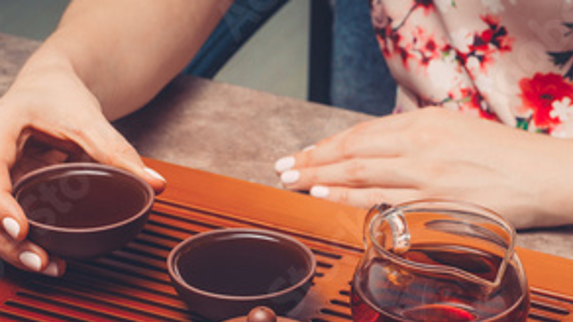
What's the physical length of the brown ceramic cup seen at (240, 271)? Tell me briefly.
=> It comes to about 0.090 meters.
depth of the brown ceramic cup seen at (240, 271)
Tell me briefly.
=> The depth is 0.961 meters.
How far away does the glass pitcher sit from the point where this was shot? Tell me briefly.
=> Around 0.912 meters.
